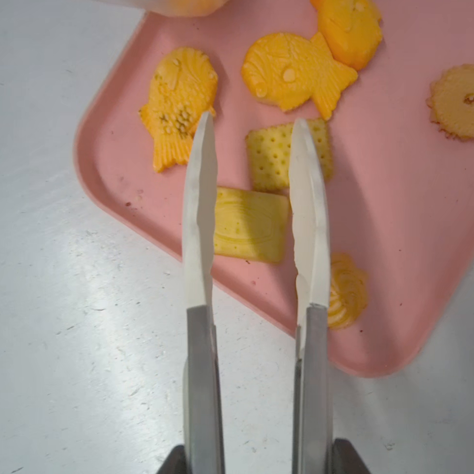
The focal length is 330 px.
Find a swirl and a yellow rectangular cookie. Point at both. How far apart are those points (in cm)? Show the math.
Swirl: at (349, 291), depth ~ 18.3 cm
Yellow rectangular cookie: at (249, 226), depth ~ 18.1 cm
Difference across the image ~ 6.5 cm
Depth difference = 18.3 - 18.1 = 0.2 cm
Distance = sqrt(difference across the image**2 + depth difference**2) = sqrt(6.5**2 + 0.2**2) = 6.5 cm
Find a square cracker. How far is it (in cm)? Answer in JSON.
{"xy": [271, 157], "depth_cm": 18.5}
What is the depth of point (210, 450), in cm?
7.9
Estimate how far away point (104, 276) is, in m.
0.19
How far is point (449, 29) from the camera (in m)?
0.20
